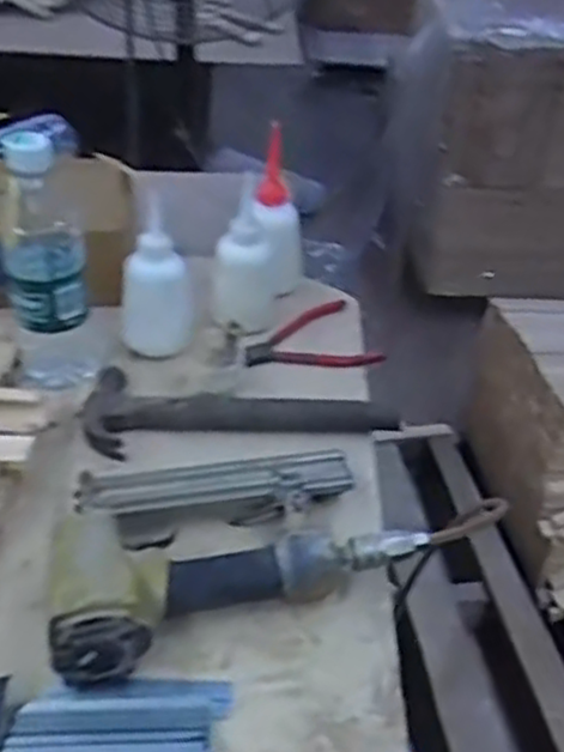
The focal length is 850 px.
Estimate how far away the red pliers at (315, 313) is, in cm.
86.5
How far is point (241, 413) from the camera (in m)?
0.728
